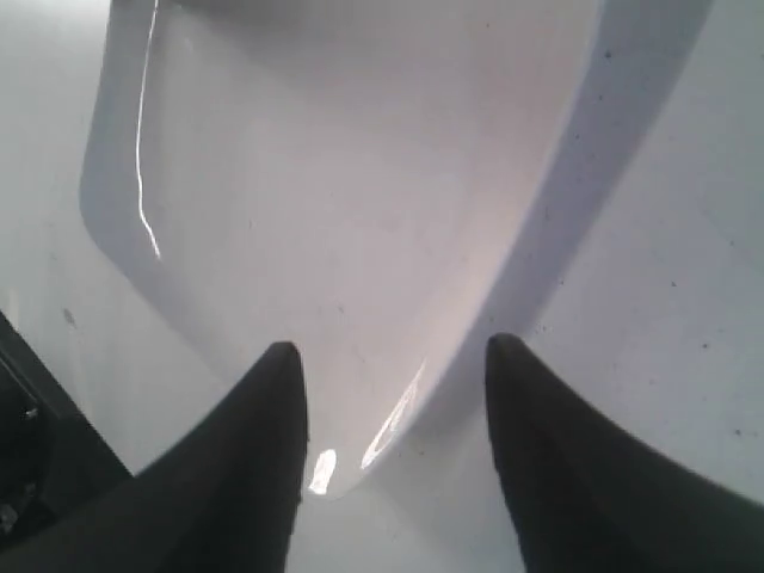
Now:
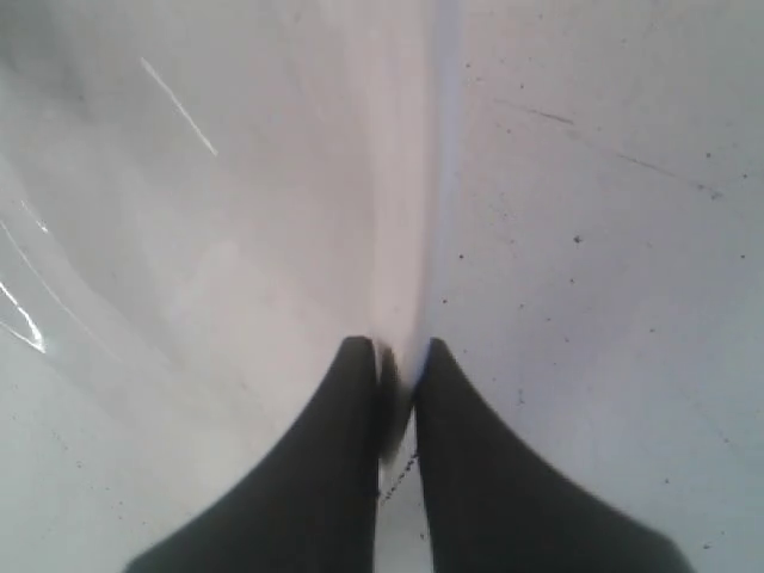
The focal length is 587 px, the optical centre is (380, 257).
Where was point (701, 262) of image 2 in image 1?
[673, 73]
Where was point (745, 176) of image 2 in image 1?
out of view
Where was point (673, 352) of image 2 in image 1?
[644, 161]
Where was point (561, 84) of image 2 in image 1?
out of view
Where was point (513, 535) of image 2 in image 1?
on the gripper
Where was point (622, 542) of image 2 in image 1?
on the gripper
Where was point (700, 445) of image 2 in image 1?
[662, 243]
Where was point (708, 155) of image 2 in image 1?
out of view
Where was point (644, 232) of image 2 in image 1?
[624, 51]
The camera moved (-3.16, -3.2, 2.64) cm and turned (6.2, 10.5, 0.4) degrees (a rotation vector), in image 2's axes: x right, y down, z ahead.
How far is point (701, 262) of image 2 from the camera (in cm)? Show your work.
In image 1: (673, 73)
Lens distortion: small
Corrected for the turn = (673, 73) rotated by (-6.2, -10.5, -0.4) degrees = (542, 149)
Parallax in x = 542 - 701 = -159 px
Pixels from centre = 542 - 380 = 162 px
Depth = (focal length * move right - pixels from centre * move ahead) / parallax = (587 * (-3.16) - 162 * 2.64) / (-159) = (-1854.92 - 427.68) / (-159) = -2282.6 / (-159) = 14.4 cm
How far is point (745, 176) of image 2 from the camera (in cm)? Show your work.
In image 1: out of view, so can't triangulate
Depth by eye: about 14.2 cm
